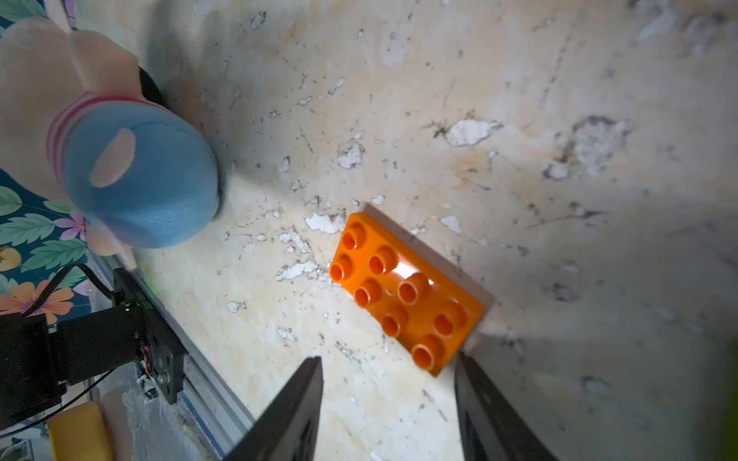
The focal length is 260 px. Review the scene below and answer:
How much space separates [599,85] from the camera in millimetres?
70

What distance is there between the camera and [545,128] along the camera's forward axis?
7.8cm

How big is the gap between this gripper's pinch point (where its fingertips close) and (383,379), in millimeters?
34

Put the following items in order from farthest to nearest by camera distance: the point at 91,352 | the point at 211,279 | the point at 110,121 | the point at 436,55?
1. the point at 91,352
2. the point at 211,279
3. the point at 110,121
4. the point at 436,55

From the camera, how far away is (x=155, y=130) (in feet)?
0.476

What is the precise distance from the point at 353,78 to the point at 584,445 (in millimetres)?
150

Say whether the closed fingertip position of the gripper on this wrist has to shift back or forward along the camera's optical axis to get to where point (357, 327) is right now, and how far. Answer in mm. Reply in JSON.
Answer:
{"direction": "forward", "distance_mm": 34}

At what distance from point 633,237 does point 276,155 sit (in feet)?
0.511

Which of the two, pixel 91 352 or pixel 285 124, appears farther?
pixel 91 352

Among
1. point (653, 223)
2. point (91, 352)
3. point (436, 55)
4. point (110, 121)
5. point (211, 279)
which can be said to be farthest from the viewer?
point (91, 352)

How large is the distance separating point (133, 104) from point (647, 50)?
8.74 inches

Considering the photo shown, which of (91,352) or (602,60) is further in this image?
(91,352)

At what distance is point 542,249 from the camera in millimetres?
82

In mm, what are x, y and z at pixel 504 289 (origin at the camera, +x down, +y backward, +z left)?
(21, -89, -43)

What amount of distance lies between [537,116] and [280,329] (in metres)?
0.171

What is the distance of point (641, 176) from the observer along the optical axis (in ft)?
0.222

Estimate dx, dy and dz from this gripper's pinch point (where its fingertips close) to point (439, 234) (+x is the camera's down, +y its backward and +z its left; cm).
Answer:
(-4.7, -0.5, -2.3)

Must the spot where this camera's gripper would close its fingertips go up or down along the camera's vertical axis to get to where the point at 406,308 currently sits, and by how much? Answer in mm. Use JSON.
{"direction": "up", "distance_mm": 20}

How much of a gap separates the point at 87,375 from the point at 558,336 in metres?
0.415

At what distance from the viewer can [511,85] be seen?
81mm

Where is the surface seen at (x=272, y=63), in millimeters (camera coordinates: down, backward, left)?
(-83, -142, 59)

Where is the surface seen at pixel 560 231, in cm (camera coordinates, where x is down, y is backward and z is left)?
(0.2, -7.9, -5.5)

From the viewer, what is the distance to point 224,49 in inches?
6.52

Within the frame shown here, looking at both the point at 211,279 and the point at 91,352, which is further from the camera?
the point at 91,352

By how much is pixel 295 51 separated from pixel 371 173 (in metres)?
0.074

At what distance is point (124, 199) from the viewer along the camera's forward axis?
14.0 centimetres

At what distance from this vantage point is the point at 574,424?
83 mm
